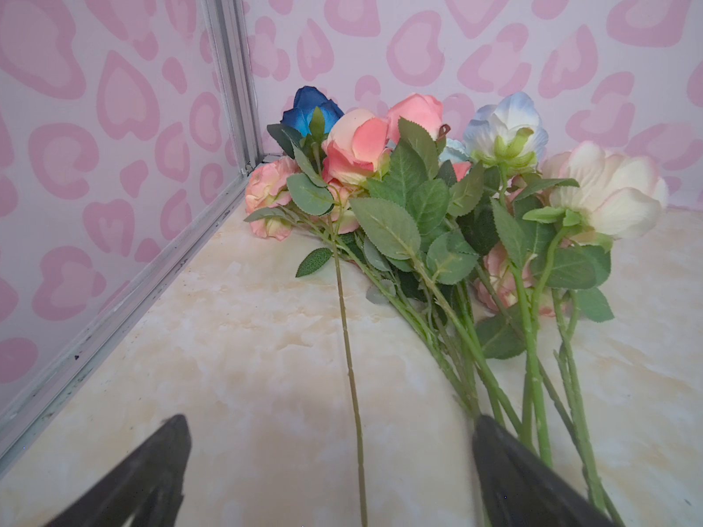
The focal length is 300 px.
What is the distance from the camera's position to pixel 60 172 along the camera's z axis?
233mm

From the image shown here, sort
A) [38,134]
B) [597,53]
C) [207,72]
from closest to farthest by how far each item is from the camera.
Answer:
1. [38,134]
2. [597,53]
3. [207,72]

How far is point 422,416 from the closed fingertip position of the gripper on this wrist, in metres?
0.122

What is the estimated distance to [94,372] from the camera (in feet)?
0.655

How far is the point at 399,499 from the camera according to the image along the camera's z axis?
6.47 inches

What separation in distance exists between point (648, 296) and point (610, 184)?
0.408 feet

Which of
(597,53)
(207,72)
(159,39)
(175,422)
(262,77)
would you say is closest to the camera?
(175,422)

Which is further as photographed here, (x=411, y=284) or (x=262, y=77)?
(x=262, y=77)

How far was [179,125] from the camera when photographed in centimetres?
34.7

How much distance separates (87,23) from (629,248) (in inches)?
21.55

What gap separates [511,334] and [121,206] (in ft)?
1.232

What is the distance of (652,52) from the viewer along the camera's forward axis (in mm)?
333

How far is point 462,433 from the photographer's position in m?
0.190

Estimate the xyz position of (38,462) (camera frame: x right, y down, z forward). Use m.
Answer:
(-0.187, 0.111, 0.160)

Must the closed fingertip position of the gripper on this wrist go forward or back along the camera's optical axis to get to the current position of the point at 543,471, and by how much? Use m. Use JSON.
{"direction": "back", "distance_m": 0.022}

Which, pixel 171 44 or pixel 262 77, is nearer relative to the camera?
pixel 171 44

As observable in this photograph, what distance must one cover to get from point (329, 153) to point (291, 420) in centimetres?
20.1

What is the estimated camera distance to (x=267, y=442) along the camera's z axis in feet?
0.584

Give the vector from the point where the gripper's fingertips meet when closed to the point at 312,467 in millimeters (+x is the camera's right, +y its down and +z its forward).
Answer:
(-15, 61, 77)

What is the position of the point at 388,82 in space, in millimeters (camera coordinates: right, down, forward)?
(47, -224, 395)

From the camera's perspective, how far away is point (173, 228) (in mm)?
368

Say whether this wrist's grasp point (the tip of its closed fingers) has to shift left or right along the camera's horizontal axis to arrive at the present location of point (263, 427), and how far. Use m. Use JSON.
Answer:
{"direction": "left", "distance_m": 0.048}

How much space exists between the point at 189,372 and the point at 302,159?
7.16 inches

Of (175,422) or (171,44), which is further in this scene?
(171,44)

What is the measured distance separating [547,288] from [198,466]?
10.09 inches

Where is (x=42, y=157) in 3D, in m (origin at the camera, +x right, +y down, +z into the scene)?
(-0.249, -0.081, 0.218)

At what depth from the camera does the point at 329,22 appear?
367mm
